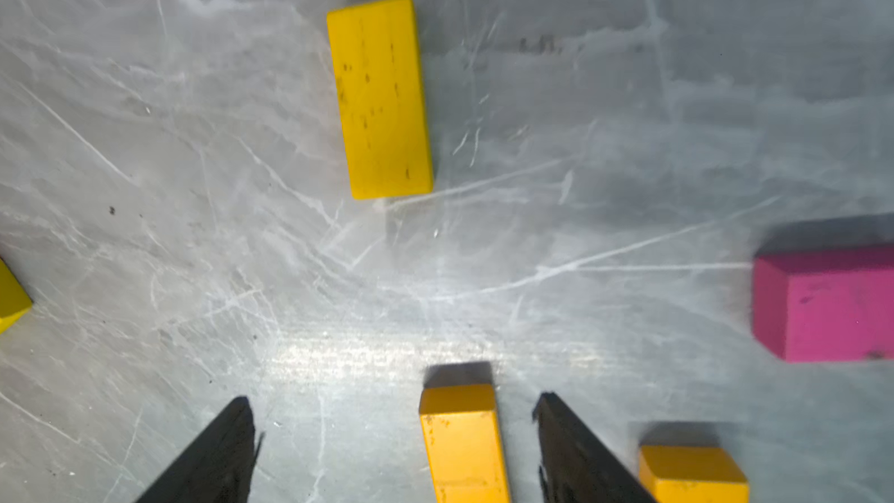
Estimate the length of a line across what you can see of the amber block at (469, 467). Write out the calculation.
Real size ≈ 2.9 cm
Opposite edges: (431, 474), (504, 462)
Size in pixels = √((504 - 431)² + (474 - 462)²) = 74 px
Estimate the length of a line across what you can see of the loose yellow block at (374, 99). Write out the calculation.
Real size ≈ 2.9 cm
Opposite edges: (338, 105), (424, 93)
Size in pixels = √((424 - 338)² + (105 - 93)²) = 87 px
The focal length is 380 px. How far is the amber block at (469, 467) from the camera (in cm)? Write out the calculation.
Distance = focal length × real size / size in pixels = 380 × 2.9 / 74 = 14.9 cm
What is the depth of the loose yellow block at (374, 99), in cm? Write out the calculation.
Distance = focal length × real size / size in pixels = 380 × 2.9 / 87 = 12.7 cm
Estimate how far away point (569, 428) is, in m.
0.08
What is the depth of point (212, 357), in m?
0.18
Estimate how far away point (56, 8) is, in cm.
15.7
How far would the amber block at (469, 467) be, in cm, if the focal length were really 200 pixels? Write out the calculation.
Distance = focal length × real size / size in pixels = 200 × 2.9 / 74 = 7.8 cm
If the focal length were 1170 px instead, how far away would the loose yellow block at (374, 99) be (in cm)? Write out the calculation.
Distance = focal length × real size / size in pixels = 1170 × 2.9 / 87 = 39.0 cm
